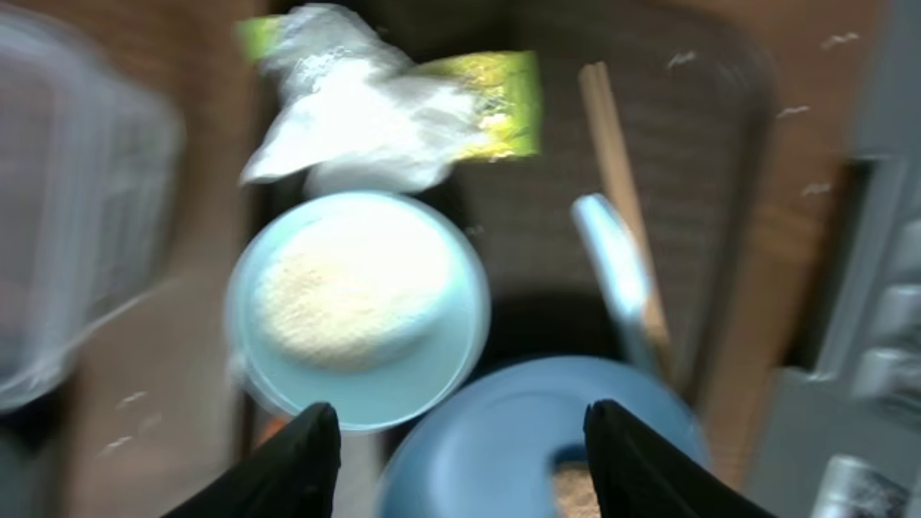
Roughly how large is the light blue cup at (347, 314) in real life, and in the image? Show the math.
Physical size ≈ 12.3 cm
Edges: (240, 359), (478, 261)
Apparent size = √((478 - 240)² + (359 - 261)²) = 257 px
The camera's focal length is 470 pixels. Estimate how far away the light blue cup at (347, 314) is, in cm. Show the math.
Distance from the camera = focal length · physical size / apparent size = 470 · 12.3 / 257 = 22.5 cm
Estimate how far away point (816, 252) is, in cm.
32.6
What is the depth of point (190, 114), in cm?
24.1
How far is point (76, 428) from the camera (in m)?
0.260
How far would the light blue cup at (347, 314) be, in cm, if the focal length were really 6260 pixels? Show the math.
Distance from the camera = focal length · physical size / apparent size = 6260 · 12.3 / 257 = 299.6 cm
